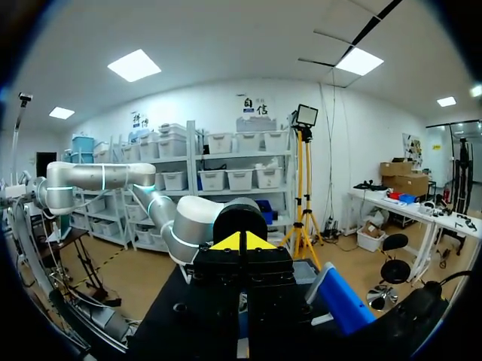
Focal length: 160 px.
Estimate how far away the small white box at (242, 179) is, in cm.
174.6
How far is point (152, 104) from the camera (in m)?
2.249
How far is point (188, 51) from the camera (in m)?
1.383
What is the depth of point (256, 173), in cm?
174.7
